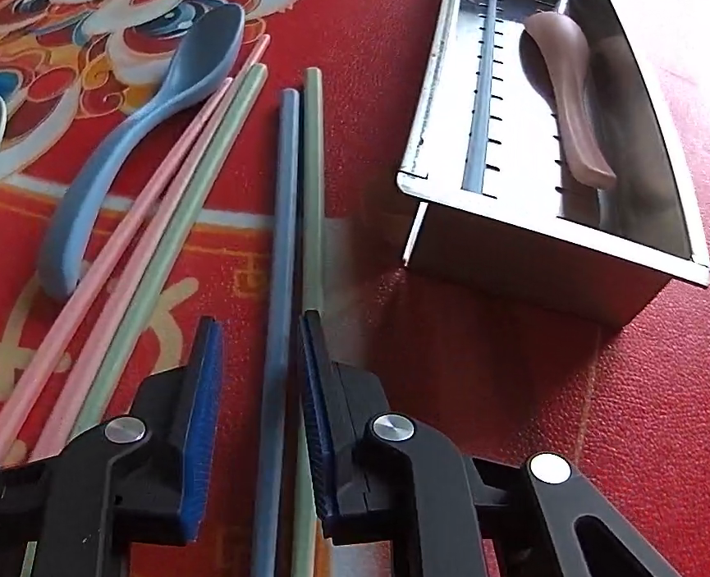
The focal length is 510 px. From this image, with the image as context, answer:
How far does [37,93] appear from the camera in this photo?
0.618 ft

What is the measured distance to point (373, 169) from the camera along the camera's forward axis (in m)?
0.181

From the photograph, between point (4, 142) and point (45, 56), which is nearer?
point (4, 142)

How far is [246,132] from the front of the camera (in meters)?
0.185

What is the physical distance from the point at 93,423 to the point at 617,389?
0.153 m

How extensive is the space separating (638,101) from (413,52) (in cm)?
11.1

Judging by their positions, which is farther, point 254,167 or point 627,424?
point 254,167

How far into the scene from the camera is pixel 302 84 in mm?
199

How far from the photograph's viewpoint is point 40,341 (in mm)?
131

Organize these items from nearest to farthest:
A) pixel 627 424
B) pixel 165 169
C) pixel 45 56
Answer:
pixel 627 424 → pixel 165 169 → pixel 45 56

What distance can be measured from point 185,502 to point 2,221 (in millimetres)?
141

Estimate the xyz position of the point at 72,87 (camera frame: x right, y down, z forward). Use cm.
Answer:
(-12.7, -9.0, 19.2)

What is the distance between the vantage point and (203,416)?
88 mm

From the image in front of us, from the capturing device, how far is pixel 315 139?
0.583ft

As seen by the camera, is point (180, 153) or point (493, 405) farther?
point (180, 153)

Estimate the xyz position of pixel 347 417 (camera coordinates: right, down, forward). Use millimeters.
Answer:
(-1, 23, 88)

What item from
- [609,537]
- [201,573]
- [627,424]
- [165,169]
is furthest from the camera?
[165,169]

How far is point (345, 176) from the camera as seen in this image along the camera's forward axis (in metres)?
0.178

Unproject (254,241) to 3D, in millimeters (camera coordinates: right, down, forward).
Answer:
(-32, -15, 159)

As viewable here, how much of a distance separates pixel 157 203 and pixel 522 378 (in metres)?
0.130

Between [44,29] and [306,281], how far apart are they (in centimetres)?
22.2

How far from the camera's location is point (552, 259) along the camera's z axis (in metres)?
0.136

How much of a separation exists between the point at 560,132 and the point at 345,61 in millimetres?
104
